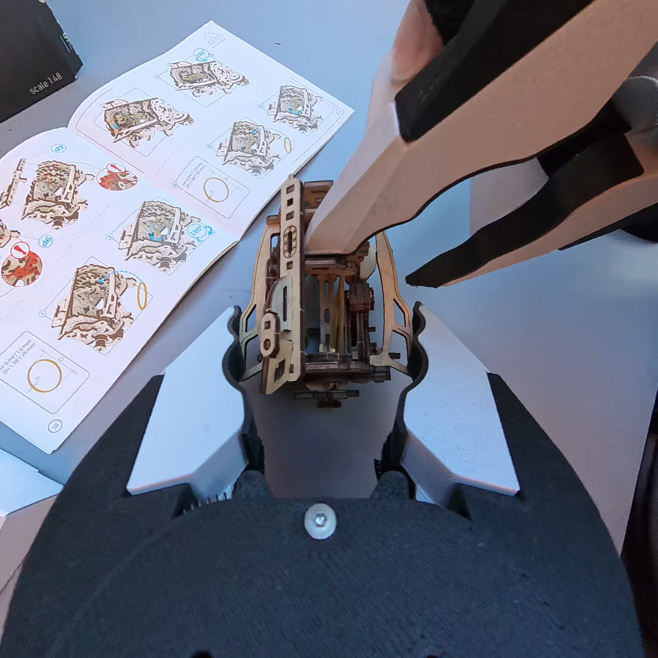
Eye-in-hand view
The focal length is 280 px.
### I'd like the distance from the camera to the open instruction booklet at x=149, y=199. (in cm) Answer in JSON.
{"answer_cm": 17.8}

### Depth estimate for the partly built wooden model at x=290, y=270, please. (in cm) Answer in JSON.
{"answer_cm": 10.6}

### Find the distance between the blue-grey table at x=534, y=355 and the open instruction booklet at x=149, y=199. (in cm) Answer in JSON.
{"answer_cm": 27.7}

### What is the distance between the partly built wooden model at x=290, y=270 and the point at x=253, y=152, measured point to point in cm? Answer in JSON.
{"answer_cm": 14.5}

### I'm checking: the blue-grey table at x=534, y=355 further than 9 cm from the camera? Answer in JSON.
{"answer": true}

